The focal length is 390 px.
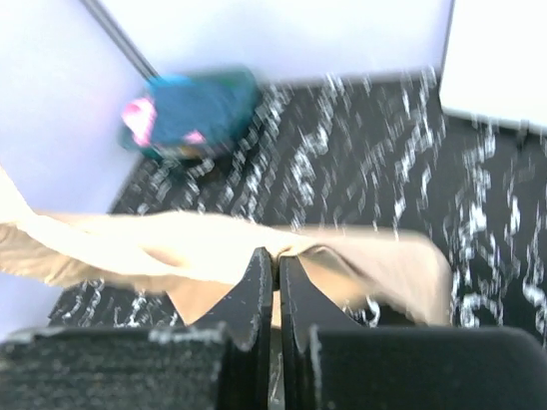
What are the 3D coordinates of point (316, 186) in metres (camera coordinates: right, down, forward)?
(0.087, -0.038, 0.783)

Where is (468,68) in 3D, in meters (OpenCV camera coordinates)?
(0.338, -0.237, 0.665)

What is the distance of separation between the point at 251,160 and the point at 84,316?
0.499 m

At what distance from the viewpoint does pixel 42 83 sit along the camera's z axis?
0.874m

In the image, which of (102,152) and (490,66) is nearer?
(490,66)

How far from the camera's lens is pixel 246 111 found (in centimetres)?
90.6

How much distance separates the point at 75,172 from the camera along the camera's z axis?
0.958m

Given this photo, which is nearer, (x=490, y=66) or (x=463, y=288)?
(x=463, y=288)

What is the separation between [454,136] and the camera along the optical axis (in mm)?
716

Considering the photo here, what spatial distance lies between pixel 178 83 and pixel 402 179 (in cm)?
61.0

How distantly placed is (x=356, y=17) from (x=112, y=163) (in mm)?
705

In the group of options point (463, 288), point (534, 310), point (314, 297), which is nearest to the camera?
point (314, 297)

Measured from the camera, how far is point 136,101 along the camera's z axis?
3.357 ft

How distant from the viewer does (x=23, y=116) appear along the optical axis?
84.5cm

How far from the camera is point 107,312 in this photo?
32.59 inches

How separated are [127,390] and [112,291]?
0.906 m

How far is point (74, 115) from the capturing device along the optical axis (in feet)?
3.097

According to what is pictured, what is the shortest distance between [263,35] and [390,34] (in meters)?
0.286

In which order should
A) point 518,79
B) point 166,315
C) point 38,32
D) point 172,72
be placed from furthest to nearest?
point 172,72
point 38,32
point 166,315
point 518,79

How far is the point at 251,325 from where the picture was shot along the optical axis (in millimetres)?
76

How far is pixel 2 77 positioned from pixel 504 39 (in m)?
0.946

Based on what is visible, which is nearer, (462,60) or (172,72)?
(462,60)

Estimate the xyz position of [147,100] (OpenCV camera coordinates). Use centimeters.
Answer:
(-32.2, -26.8, 100.1)
